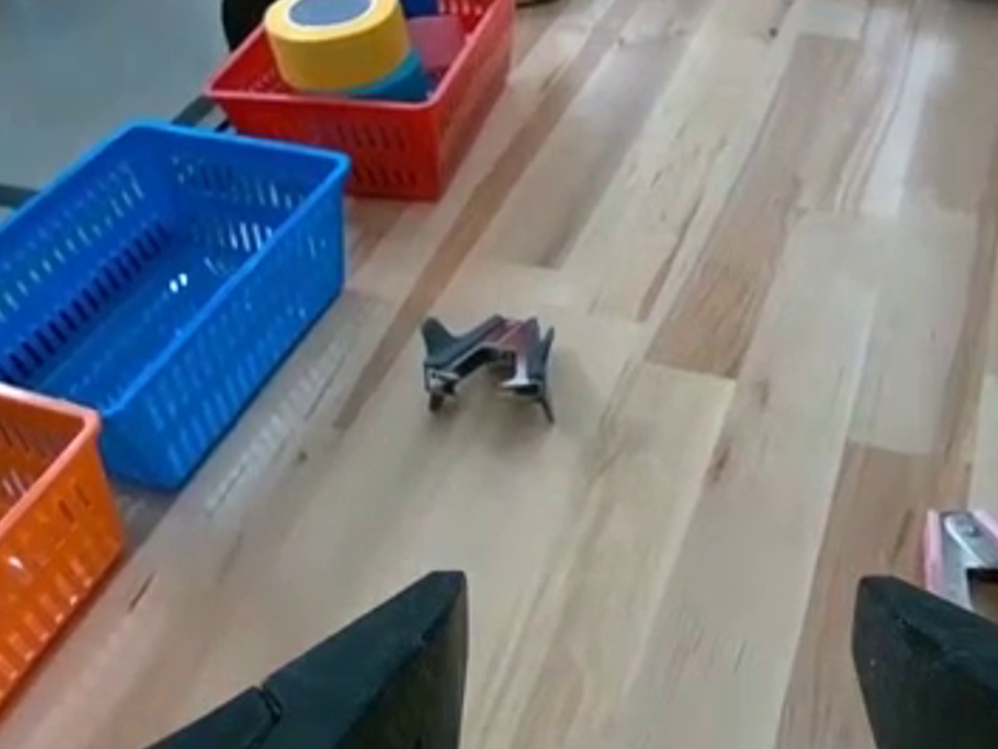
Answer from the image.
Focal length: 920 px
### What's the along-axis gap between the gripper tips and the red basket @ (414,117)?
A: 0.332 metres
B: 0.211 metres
A: 0.332 metres

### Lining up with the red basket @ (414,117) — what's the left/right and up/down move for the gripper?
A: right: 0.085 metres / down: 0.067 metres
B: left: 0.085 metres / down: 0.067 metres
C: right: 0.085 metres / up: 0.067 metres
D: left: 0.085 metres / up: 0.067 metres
D: left: 0.085 metres / up: 0.067 metres

